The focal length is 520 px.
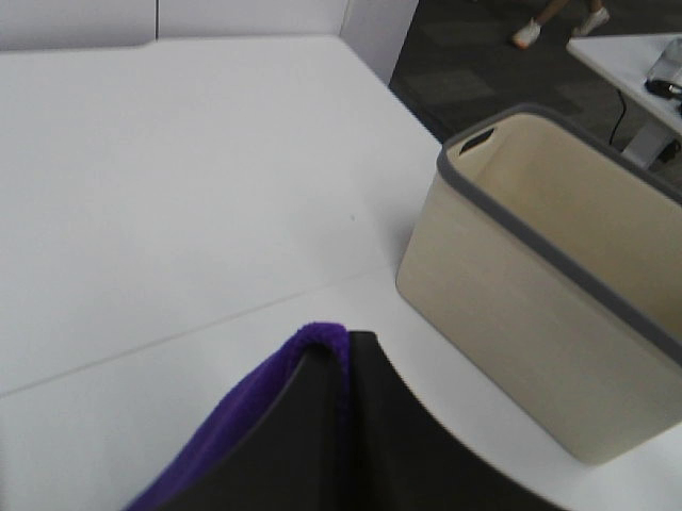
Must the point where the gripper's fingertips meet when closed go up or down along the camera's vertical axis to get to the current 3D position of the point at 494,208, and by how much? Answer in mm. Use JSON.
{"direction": "up", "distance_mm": 54}

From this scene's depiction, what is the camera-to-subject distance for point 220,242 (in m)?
0.627

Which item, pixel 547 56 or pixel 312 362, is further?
pixel 547 56

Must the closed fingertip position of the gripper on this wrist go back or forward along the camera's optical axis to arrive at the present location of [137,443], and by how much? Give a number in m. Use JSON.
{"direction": "forward", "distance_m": 0.338}

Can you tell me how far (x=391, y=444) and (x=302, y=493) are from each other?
17 millimetres

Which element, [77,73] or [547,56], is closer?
[77,73]

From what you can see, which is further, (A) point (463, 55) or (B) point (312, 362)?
(A) point (463, 55)

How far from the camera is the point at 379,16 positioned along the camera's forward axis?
1.149 m

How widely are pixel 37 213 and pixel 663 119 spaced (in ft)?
3.525

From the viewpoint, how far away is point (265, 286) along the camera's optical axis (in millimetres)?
600

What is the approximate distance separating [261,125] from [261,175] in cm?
11.3

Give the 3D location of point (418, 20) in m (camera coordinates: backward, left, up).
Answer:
(-2.422, -0.362, 0.970)

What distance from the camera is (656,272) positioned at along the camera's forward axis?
1.989ft

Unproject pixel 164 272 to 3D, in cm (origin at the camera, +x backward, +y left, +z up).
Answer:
(-58.0, 19.2, -4.4)

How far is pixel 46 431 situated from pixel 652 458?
602mm

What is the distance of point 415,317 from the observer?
62.2cm

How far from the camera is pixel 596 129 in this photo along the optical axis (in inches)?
83.63

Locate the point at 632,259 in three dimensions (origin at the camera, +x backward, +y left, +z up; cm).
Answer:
(-62.0, -34.3, -3.2)

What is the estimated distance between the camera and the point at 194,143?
2.411ft

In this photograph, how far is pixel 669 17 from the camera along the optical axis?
3.207m

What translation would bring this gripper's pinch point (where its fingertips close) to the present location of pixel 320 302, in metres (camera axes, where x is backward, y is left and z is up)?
(-0.483, 0.022, -0.050)

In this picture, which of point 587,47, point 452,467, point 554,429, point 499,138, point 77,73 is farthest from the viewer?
point 587,47

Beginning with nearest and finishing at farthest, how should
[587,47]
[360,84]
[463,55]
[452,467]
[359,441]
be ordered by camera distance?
[452,467] → [359,441] → [360,84] → [587,47] → [463,55]

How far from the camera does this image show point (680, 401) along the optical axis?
437 mm

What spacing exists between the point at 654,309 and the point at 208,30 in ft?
2.605

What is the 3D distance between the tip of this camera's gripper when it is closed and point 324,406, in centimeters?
3.5

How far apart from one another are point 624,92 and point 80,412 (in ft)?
3.646
